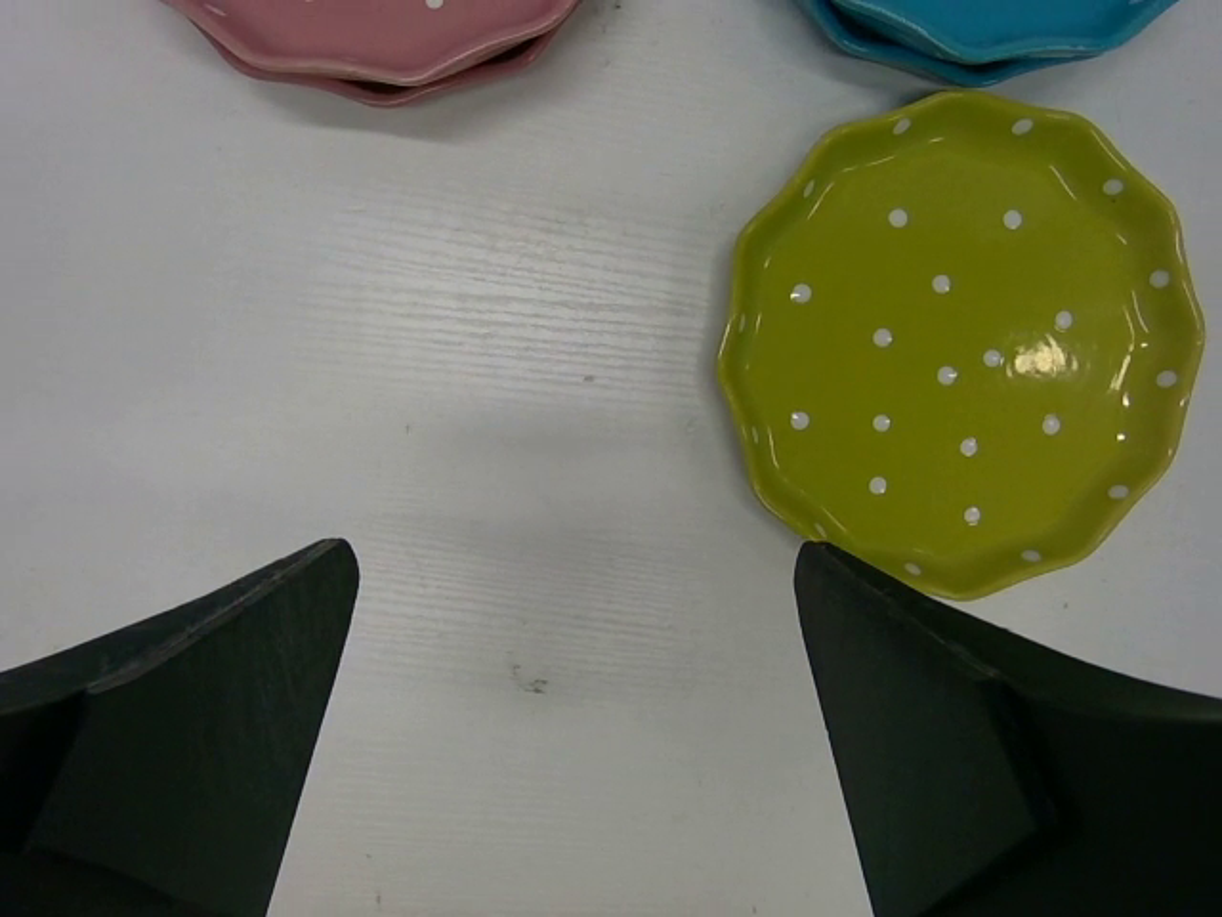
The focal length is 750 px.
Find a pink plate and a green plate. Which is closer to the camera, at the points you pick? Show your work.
Pink plate: pixel (401, 42), depth ≈ 25.0 cm
Green plate: pixel (965, 333), depth ≈ 29.8 cm
Depths: 25.0 < 29.8
Closer to the camera: pink plate
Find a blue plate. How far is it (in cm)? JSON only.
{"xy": [957, 29], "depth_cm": 26.2}
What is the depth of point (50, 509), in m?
0.293
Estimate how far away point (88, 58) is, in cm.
27.7
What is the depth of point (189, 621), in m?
0.099
